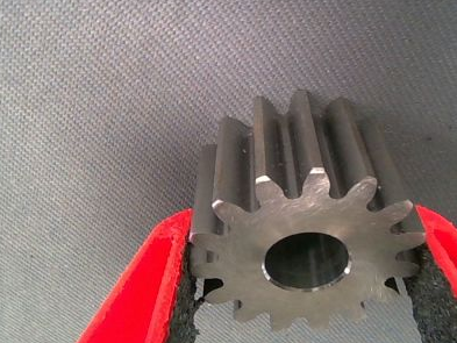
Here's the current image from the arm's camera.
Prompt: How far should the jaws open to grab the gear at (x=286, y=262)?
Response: about 1.6 inches

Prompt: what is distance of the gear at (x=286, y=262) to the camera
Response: about 3.4 inches

